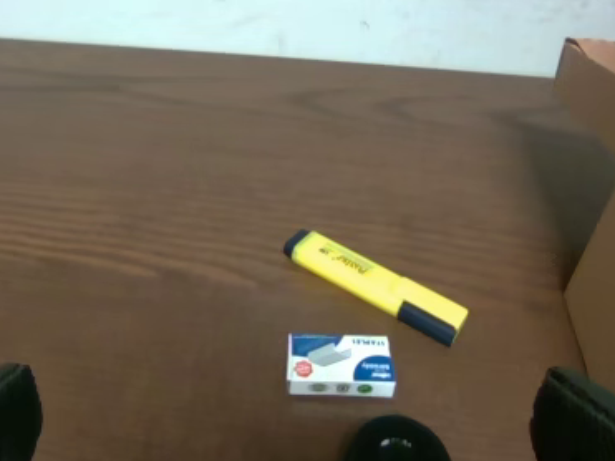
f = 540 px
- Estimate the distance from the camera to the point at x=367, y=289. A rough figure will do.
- The point at x=367, y=289 sits 13 in from the camera.
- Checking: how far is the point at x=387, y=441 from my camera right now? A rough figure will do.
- The point at x=387, y=441 lies at roughly 10 in from the camera.
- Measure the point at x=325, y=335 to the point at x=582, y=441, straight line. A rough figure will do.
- The estimated distance from the point at x=582, y=441 to the point at x=325, y=335 is 9 in.
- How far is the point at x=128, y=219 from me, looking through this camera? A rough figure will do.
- From where the picture was taken, the point at x=128, y=219 is about 15 in away.
